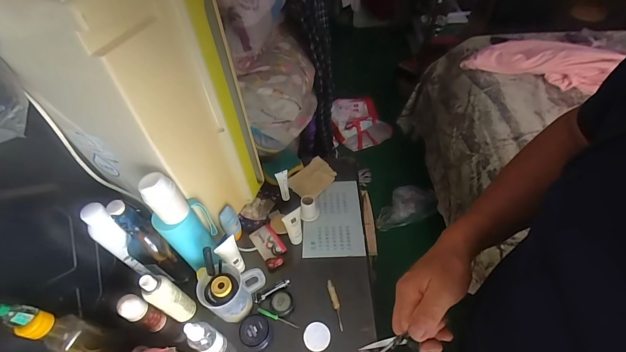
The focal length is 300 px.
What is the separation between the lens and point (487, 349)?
0.335m

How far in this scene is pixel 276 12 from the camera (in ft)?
2.044

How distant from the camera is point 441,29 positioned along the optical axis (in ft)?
7.857

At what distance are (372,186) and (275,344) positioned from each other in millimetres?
1373

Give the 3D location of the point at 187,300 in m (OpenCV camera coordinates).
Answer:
(-0.244, 0.243, 0.586)

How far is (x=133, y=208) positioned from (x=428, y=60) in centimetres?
243.6

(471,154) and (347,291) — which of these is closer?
(347,291)

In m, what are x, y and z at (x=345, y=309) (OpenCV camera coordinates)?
(0.064, 0.266, 0.599)

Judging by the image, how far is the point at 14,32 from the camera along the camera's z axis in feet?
1.223

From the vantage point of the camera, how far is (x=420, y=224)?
1602 millimetres

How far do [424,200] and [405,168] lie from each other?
0.273 meters

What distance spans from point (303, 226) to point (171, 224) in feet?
1.057

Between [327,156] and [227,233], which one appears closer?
[227,233]

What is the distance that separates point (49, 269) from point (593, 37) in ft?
6.875

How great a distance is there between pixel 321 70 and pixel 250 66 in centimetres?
21.9

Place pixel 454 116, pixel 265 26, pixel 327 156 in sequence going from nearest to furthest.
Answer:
pixel 265 26 < pixel 327 156 < pixel 454 116

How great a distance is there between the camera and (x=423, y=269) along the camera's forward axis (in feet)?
1.178

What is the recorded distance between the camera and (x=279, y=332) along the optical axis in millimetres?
584

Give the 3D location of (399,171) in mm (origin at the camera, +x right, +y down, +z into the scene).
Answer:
(534, -25, 1860)

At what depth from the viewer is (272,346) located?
570 mm

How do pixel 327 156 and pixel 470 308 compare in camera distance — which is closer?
pixel 470 308

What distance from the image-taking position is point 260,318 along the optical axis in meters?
0.580

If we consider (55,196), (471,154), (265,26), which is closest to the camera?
(55,196)
